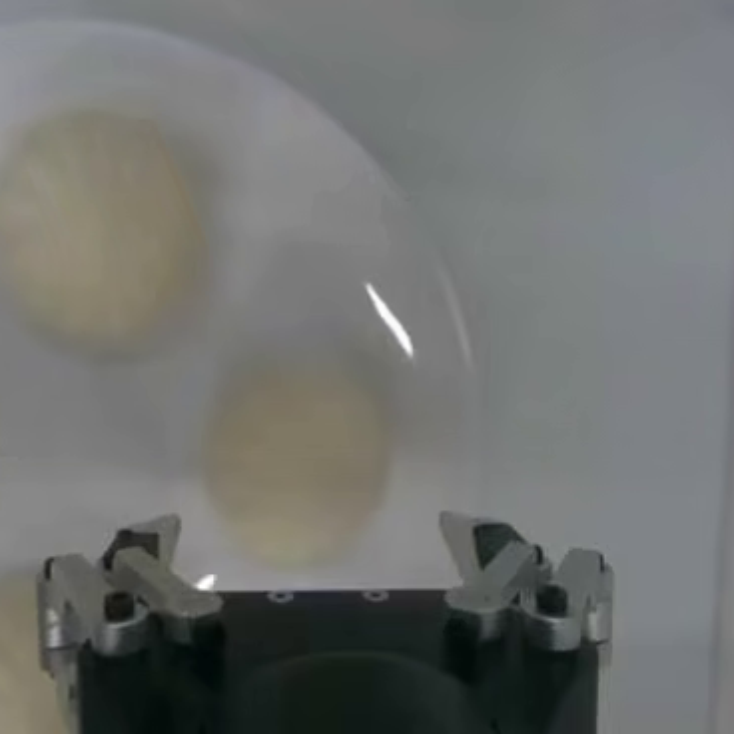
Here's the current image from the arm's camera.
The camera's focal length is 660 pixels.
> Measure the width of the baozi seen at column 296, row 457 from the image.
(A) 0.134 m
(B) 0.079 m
(B) 0.079 m
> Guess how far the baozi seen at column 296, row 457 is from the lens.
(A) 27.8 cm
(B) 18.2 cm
(A) 27.8 cm
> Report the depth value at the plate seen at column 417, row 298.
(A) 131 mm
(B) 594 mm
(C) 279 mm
(C) 279 mm
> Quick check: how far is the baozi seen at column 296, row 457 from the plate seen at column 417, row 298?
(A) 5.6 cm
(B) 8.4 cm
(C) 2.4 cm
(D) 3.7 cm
(B) 8.4 cm
